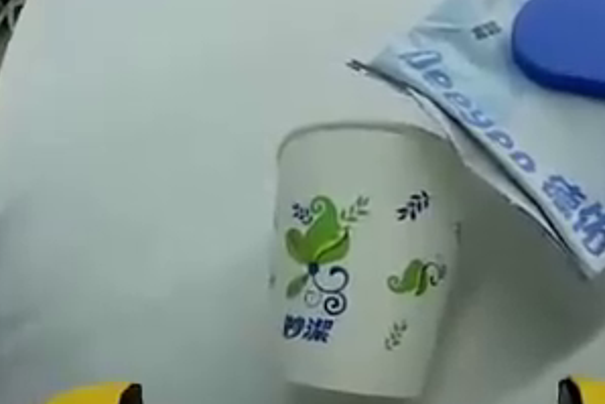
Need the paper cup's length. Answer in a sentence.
End to end, the paper cup spans about 80 mm.
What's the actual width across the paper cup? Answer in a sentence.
Side to side, the width of the paper cup is about 56 mm.
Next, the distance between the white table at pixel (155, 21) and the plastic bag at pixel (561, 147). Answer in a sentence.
The 3D distance between the white table and the plastic bag comes to 306 mm.
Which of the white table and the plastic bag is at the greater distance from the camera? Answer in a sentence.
Out of the white table and the plastic bag, the one further from the camera is the white table.
